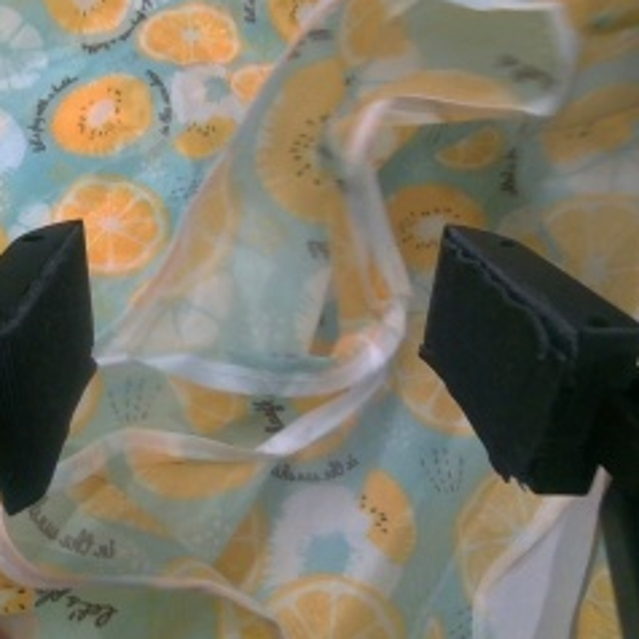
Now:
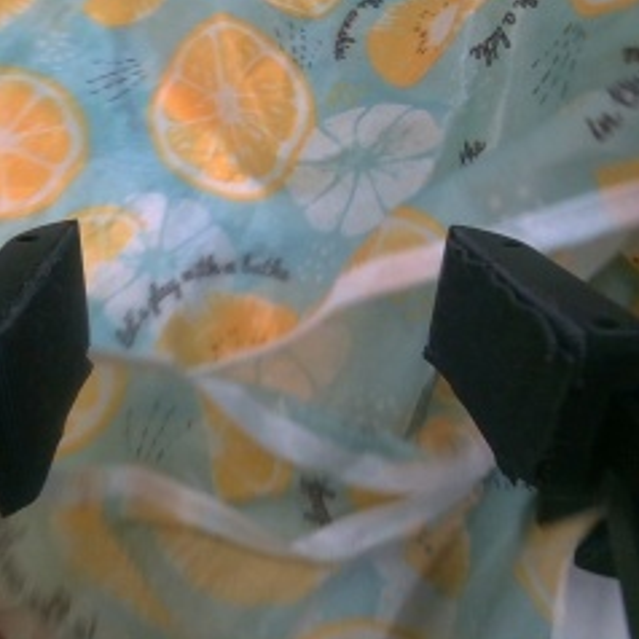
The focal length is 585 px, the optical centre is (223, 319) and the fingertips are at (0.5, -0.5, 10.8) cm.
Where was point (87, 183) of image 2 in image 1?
[166, 257]
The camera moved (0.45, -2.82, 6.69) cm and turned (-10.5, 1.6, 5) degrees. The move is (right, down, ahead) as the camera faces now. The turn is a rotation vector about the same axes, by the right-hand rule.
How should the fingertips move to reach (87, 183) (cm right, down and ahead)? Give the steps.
Same point in image 1: (166, 257)
Lens distortion: small
With the camera's turn undone = (166, 257) rotated by (10.5, -1.6, -5) degrees = (137, 151)
Parallax in x = 137 - 87 = 50 px
Pixels from centre = 137 - 223 = -86 px
Depth = (focal length * move right - pixels from centre * move ahead) / parallax = (585 * 0.45 - (-86) * 6.69) / 50 = (263.25 - (-575.34)) / 50 = 838.59 / 50 = 16.8 cm
Right of the camera = (x - centre x) * depth / focal length = (87 - 223) * 16.8 / 585 = -3.9 cm
Down from the camera = (y - centre y) * depth / focal length = (183 - 319) * 16.8 / 585 = -3.9 cm
From the fingertips = (right, down, depth) - fingertips = (-3.9, -3.9, 16.8) - (0.5, -0.5, 10.8) = (-4.4, -3.4, 6.0) cm
If I closed now, would that point be between the fingertips? no
